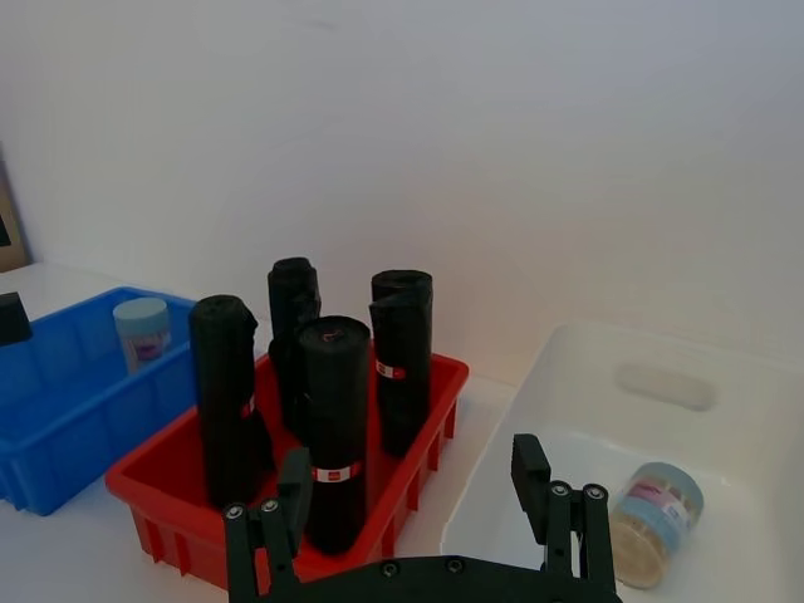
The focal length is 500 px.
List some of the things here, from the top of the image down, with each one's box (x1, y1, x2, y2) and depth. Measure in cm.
1. black plastic bag roll: [268, 258, 322, 441], 39.3 cm
2. black plastic bag roll: [369, 270, 432, 457], 36.3 cm
3. blue plastic basket: [0, 288, 195, 515], 47.6 cm
4. black plastic bag roll: [188, 295, 274, 509], 34.5 cm
5. jar with blue lid: [113, 298, 171, 373], 47.9 cm
6. black plastic bag roll: [298, 317, 371, 554], 27.9 cm
7. white plastic bin: [442, 324, 804, 603], 43.6 cm
8. red plastic basket: [106, 356, 469, 588], 34.0 cm
9. jar with blue lid: [611, 462, 704, 589], 32.4 cm

